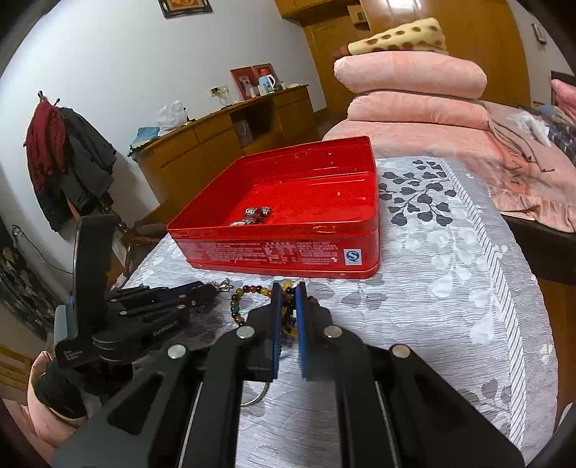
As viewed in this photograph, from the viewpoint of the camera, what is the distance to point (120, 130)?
4.206 ft

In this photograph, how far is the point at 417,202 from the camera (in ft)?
0.846

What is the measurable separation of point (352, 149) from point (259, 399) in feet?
1.167

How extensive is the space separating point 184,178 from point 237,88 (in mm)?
1428

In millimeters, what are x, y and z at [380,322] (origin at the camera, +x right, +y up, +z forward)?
(74, -70, 158)

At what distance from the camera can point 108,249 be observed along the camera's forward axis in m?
0.113

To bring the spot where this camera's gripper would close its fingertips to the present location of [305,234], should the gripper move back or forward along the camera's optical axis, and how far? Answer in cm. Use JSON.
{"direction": "forward", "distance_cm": 5.3}

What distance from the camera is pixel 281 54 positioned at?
2455 mm

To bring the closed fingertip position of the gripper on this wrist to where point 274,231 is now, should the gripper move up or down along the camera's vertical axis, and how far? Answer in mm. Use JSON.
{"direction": "up", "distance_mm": 41}

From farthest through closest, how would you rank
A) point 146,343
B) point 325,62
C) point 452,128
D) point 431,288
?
point 325,62 → point 452,128 → point 431,288 → point 146,343

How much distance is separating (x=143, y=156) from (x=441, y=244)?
184.1 cm

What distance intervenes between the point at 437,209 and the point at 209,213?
328 mm

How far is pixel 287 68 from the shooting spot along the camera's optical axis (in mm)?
2609

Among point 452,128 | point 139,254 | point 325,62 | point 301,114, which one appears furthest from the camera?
point 325,62

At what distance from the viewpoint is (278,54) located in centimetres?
242.0

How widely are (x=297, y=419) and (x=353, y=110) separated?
1.011 metres

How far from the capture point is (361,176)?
353 millimetres

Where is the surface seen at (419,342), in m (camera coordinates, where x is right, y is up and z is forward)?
(0.099, -0.080, 0.133)

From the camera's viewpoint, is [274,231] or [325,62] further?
[325,62]

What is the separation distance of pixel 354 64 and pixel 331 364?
983 mm

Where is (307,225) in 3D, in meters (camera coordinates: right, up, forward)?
(0.015, 0.009, 0.176)

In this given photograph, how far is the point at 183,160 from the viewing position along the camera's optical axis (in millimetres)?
1444

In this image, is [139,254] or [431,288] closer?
[431,288]

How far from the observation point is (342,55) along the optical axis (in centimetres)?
70.7

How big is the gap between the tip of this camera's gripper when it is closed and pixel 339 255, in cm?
7.5

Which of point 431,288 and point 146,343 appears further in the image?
point 431,288

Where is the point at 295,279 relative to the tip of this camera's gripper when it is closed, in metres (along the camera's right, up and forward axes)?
(0.006, -0.008, 0.094)
